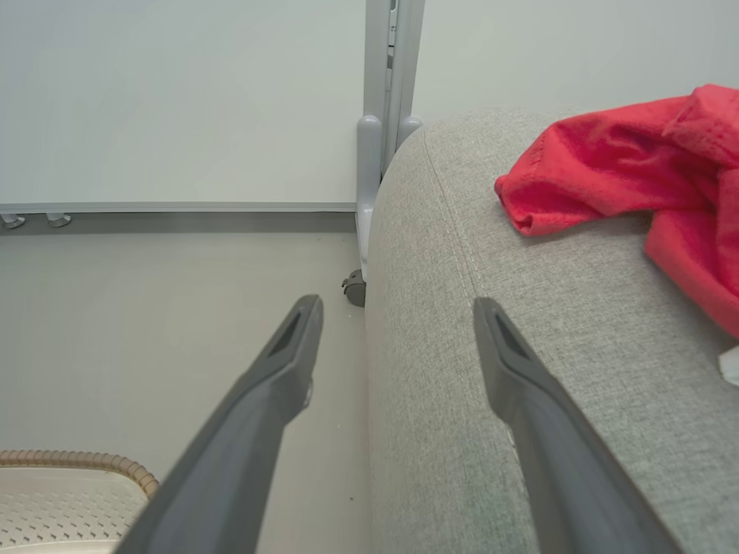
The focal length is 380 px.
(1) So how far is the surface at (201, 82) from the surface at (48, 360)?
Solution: Approx. 460 millimetres
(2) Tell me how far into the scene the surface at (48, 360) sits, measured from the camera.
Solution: Approx. 529 millimetres
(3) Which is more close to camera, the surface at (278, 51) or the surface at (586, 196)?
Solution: The surface at (586, 196)
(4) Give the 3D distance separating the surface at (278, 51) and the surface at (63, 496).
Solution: Approx. 588 millimetres
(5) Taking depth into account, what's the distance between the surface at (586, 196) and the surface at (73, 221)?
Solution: Approx. 920 millimetres
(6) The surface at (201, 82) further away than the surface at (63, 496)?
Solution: Yes
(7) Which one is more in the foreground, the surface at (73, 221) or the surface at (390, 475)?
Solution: The surface at (390, 475)
